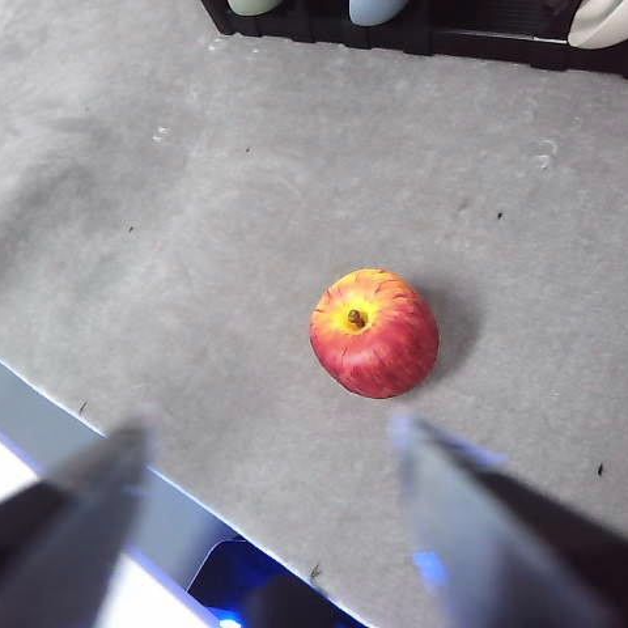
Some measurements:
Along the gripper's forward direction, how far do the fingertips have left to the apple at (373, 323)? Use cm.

18.2cm

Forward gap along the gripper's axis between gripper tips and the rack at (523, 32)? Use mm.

337mm

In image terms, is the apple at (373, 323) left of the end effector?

No

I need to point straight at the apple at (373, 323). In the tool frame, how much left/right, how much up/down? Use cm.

5.3cm right, then 5.0cm down

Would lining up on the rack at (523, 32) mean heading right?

Yes

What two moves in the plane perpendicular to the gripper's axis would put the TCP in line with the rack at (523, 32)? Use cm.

17.1cm right, then 10.5cm up

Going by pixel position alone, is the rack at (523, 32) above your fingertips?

Yes

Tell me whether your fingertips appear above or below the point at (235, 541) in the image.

Above

